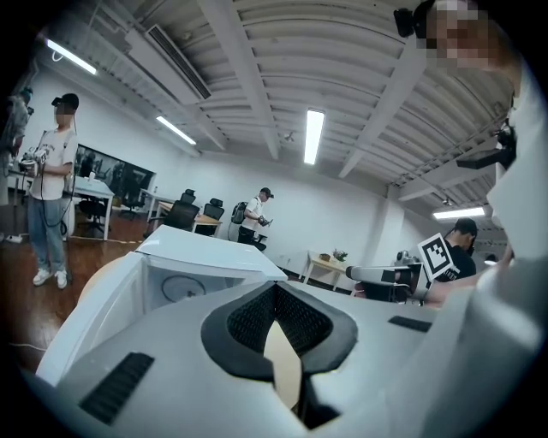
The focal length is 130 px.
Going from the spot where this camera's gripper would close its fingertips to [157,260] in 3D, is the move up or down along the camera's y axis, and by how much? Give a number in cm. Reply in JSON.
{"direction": "down", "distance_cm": 4.4}

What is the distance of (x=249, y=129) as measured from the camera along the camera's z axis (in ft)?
8.701

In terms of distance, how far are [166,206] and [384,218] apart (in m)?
4.626

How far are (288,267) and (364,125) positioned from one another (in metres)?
3.216

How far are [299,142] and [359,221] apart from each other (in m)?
2.338

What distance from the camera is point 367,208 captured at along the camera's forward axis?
2767 millimetres

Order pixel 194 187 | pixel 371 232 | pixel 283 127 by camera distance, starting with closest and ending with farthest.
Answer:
pixel 283 127 → pixel 371 232 → pixel 194 187

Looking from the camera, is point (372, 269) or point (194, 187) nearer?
point (372, 269)

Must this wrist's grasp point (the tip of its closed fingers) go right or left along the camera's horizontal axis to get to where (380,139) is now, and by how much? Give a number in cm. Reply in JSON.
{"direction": "right", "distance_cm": 173.1}

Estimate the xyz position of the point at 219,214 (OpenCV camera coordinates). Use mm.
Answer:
(-1290, -111, 2902)

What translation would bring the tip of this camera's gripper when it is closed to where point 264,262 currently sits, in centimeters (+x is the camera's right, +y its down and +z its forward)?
(-4.8, 11.2, 36.8)

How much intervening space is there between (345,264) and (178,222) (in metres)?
2.995

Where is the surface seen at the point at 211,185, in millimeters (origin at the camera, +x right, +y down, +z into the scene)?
(-1812, -968, 3418)

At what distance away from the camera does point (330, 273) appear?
287.1 cm

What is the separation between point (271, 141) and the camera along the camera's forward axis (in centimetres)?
247.0

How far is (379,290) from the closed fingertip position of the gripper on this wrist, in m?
0.169

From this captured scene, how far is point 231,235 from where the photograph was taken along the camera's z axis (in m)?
3.258

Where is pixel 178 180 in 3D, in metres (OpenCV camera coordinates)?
(-3.149, -1.253, 3.589)

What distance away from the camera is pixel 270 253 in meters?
3.099

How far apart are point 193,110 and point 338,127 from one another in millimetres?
2930

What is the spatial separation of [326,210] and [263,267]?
282.5cm

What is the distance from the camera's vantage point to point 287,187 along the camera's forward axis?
3.092 meters

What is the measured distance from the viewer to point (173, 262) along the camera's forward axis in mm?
256

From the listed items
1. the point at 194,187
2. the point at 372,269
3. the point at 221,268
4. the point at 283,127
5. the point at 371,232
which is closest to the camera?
the point at 372,269

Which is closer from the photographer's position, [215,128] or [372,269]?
[372,269]

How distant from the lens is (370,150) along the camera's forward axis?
1.967 metres
